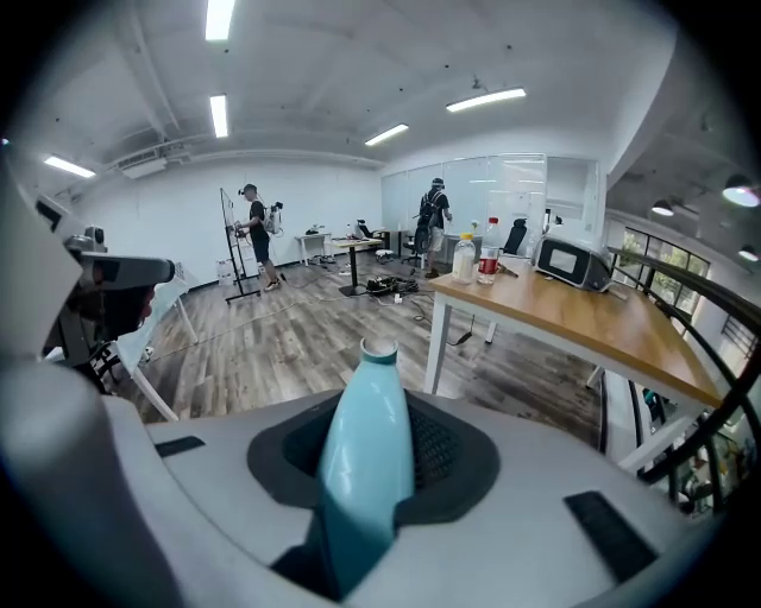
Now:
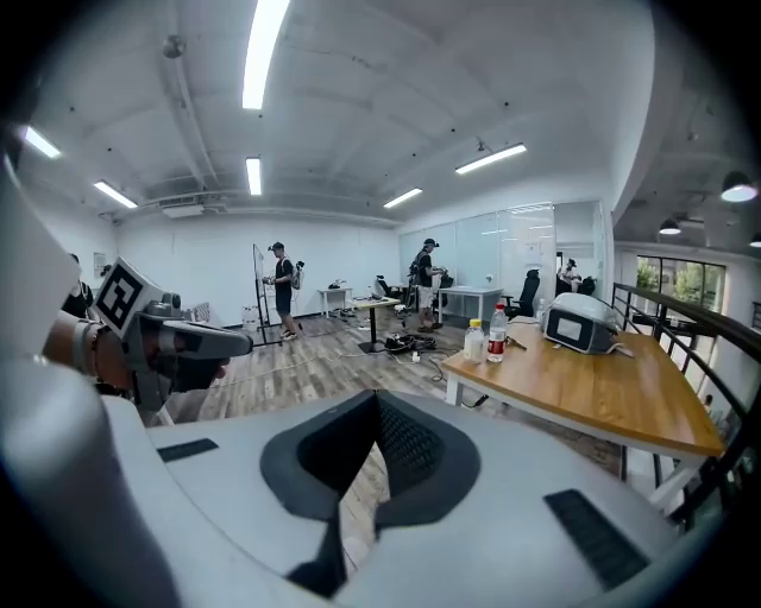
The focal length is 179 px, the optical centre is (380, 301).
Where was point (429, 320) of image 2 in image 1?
[412, 265]
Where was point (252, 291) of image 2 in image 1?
[224, 241]
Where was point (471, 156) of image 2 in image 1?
[465, 93]
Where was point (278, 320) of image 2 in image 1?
[255, 271]
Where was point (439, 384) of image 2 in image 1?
[421, 323]
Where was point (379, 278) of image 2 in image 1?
[360, 223]
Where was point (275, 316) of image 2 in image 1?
[251, 267]
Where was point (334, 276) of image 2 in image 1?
[312, 221]
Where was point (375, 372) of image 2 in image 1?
[356, 313]
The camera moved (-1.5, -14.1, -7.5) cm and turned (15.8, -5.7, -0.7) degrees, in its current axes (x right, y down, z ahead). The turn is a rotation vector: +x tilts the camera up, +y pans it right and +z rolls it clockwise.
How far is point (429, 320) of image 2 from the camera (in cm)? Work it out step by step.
Same point in image 1: (412, 265)
Lens distortion: small
Corrected for the turn = (412, 265) rotated by (-15.8, 5.7, 0.7) degrees = (430, 315)
Parallax in y = 315 − 320 = -5 px, too small to triangulate
Estimated depth ≈ 342.2 cm
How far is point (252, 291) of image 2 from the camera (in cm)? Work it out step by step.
Same point in image 1: (224, 241)
Lens distortion: too large to triangulate
Estimated depth ≈ 403.1 cm
